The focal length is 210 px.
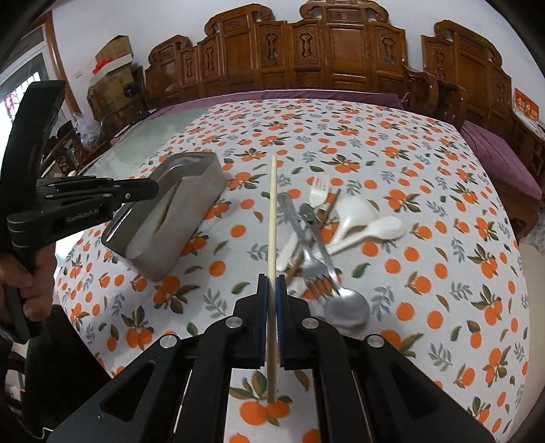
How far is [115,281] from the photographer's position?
0.808 feet

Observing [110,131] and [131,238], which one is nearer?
[131,238]

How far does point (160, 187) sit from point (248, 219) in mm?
191

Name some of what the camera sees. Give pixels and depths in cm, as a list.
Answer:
- orange-print cloth [426,191]: 26.1 cm
- metal spoon [347,307]: 17.8 cm
- pale chopstick [273,211]: 15.4 cm

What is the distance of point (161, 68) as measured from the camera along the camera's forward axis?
1.250 m

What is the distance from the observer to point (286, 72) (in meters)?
1.019

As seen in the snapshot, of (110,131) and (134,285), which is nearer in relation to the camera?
(134,285)

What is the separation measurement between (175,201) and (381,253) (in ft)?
1.049

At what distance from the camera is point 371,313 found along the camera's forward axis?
17.7cm

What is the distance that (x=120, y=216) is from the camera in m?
0.268

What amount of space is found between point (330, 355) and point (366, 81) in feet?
4.283

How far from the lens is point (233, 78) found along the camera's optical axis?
3.791 feet

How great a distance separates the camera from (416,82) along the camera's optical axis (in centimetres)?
55.7

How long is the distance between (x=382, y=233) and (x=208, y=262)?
0.681 feet

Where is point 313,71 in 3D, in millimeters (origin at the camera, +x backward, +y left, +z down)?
(-960, -248, -937)

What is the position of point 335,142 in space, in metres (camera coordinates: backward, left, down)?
(-0.374, -0.125, -0.171)

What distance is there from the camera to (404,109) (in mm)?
727

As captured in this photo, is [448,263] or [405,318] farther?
[448,263]
